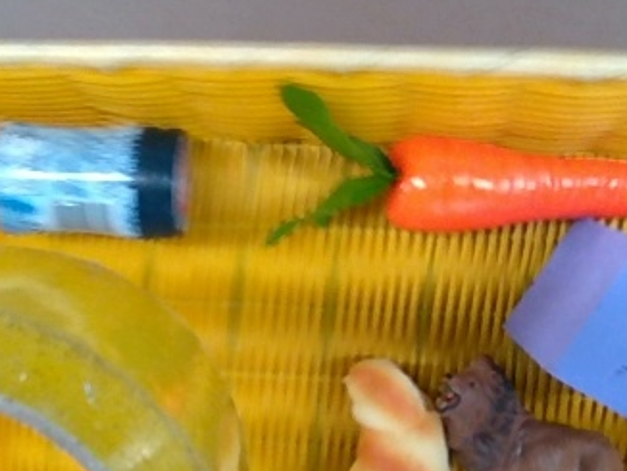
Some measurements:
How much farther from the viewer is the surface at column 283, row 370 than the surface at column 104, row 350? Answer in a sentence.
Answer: Subtracting the depth of the surface at column 104, row 350 from that of the surface at column 283, row 370 gives 24.2cm.
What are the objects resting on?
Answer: They are on a yellow, ribbed, woven-looking surface like the inside of a basket or tray.
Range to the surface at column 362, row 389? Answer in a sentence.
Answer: The z-distance from the camera to the surface at column 362, row 389 is 34.2cm.
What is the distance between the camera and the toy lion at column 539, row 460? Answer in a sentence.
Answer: From the look of it, the toy lion at column 539, row 460 is 33.7cm from the camera.
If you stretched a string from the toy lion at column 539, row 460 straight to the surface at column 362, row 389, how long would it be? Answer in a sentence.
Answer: The segment joining the toy lion at column 539, row 460 and the surface at column 362, row 389 has a length of 8.4cm.
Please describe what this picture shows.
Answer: A toy carrot with green leaves, a brown toy lion, a roll of yellowish tape, a cylinder with a black end, a purple-blue block and a cream and orange bread-like item lie together, some of them cut off by the edge of the picture.
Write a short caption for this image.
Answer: A carrot, a toy lion and other small items seen from above.
